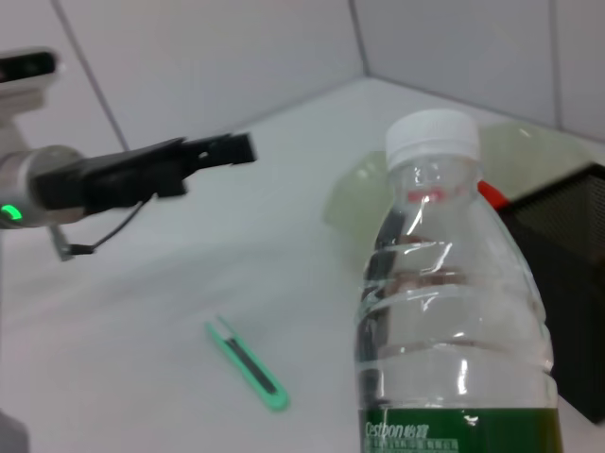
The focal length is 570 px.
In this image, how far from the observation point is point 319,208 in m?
0.610

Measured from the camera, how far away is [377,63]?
899mm

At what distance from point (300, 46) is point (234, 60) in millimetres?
106

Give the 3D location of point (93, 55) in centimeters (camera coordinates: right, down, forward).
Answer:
(-28.8, -23.1, 77.1)

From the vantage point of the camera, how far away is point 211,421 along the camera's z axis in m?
0.390

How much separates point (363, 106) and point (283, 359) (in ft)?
1.643

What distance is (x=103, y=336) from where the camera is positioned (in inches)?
20.00

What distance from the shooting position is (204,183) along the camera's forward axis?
2.444 ft

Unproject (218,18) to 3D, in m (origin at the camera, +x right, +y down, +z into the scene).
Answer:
(-0.127, -0.298, 0.817)

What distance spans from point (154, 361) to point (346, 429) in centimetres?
18.1

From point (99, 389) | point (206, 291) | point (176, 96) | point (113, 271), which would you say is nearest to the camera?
point (99, 389)

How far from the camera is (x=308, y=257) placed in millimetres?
534

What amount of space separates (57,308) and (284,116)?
457mm

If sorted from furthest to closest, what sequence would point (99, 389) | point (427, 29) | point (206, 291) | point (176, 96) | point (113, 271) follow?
point (176, 96), point (427, 29), point (113, 271), point (206, 291), point (99, 389)

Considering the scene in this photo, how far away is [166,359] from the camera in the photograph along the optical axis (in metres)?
0.459

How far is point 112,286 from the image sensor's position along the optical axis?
1.902 feet

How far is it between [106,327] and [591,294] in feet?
1.323

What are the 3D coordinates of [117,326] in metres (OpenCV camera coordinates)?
(-0.172, 0.088, 0.517)

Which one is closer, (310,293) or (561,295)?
(561,295)

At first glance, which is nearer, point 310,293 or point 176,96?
point 310,293

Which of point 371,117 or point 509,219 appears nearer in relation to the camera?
point 509,219

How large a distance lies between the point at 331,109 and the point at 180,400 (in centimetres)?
54.9

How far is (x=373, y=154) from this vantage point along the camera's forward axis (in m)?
0.548
